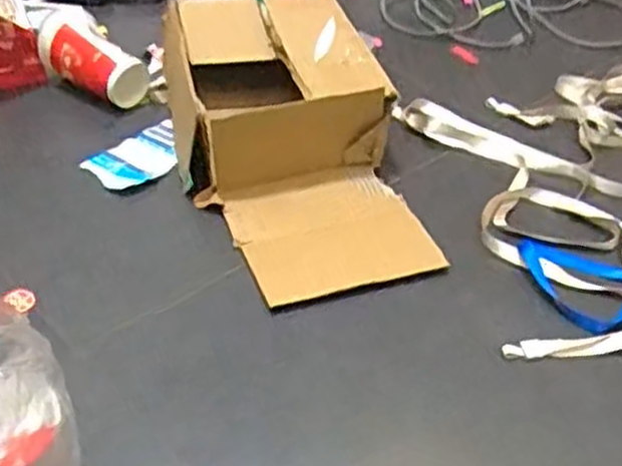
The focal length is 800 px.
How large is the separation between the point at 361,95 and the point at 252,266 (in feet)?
0.72

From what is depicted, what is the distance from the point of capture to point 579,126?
0.98 m

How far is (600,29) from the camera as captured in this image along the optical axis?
45.95 inches

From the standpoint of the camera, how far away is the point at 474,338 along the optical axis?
731 mm

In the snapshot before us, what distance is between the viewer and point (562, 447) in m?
0.65

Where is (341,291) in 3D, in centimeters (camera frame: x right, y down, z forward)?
(2.9, 5.7, 76.9)

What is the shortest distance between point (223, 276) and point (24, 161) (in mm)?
316

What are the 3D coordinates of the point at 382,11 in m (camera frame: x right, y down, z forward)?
(0.110, -0.335, 1.278)

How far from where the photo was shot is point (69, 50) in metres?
0.97

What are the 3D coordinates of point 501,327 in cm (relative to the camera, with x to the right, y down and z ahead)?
(17.8, 8.9, 74.4)

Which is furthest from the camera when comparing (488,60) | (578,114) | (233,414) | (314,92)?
(488,60)

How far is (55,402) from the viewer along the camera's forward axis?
1.830 ft

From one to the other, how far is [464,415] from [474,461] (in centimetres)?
4.6

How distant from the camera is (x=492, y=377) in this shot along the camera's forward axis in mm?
702

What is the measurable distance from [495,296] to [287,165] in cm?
26.6

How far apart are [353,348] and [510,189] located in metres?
0.30

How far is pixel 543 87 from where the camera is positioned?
1.17 m

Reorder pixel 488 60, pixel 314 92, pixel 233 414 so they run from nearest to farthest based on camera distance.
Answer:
pixel 233 414 → pixel 314 92 → pixel 488 60

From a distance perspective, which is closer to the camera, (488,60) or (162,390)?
(162,390)

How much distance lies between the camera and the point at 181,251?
823 millimetres

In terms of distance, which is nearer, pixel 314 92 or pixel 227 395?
pixel 227 395

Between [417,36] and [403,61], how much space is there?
0.04 meters

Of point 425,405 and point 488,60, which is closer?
point 425,405
